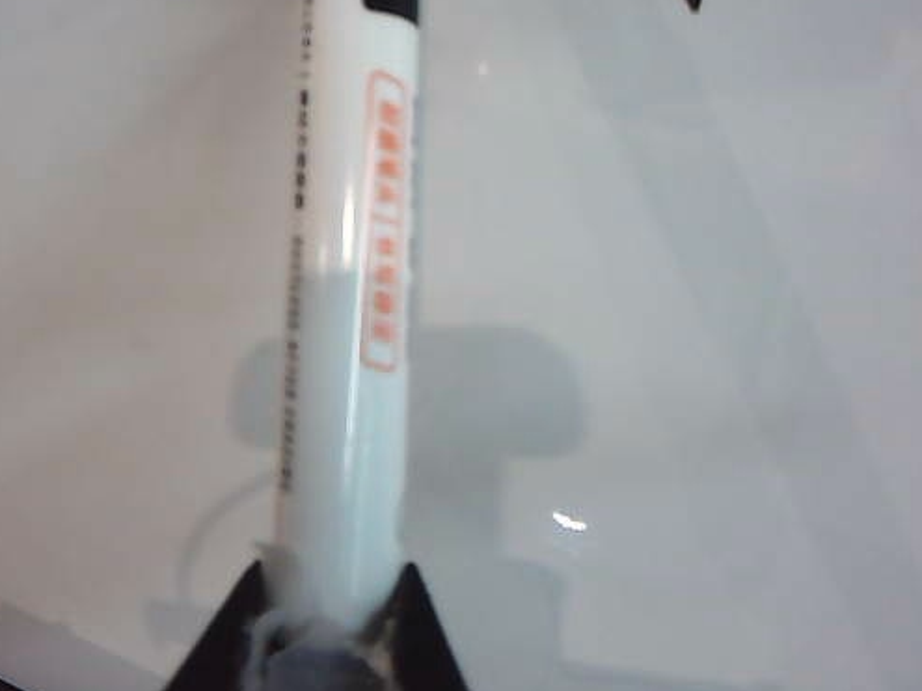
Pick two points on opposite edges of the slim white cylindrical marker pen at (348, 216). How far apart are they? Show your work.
Real size ≈ 1.3 cm
Edge pixels: (294, 215), (409, 219)
Apparent size = √((409 − 294)² + (219 − 215)²) = 115 px
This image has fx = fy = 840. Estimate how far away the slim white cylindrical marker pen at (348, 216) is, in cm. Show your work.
Depth = focal length × real size ÷ apparent size = 840 × 1.3 ÷ 115 = 9.5 cm
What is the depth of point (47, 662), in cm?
41.8
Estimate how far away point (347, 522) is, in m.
0.090
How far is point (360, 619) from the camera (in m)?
0.086
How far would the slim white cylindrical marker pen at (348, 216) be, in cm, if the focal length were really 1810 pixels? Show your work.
Depth = focal length × real size ÷ apparent size = 1810 × 1.3 ÷ 115 = 20.5 cm
